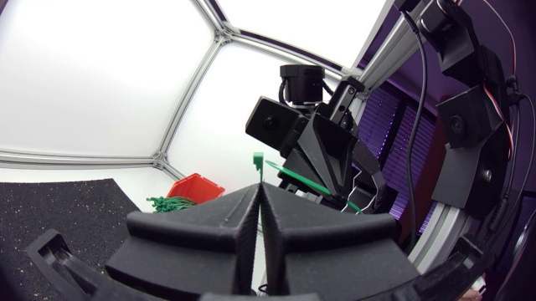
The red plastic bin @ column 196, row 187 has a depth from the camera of 72.0 centimetres.
